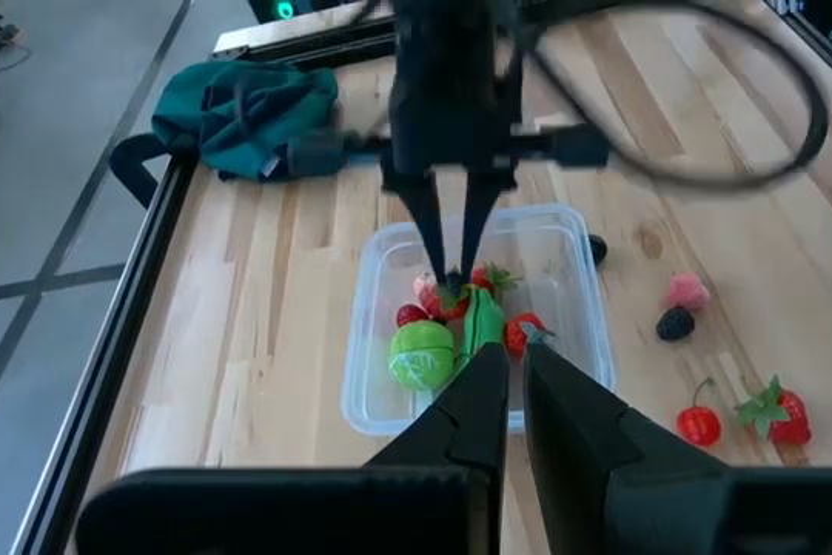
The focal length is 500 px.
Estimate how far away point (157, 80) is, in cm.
252.6
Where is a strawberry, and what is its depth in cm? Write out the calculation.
Position in the image: (772, 410)
Endpoints: (760, 436), (798, 398)
Size in pixels = √((798 - 760)² + (436 - 398)²) = 54 px
True size ≈ 3.3 cm
Distance from the camera = focal length × true size / size in pixels = 500 × 3.3 / 54 = 30.6 cm
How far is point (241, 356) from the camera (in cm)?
41.2
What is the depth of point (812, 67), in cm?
54.0
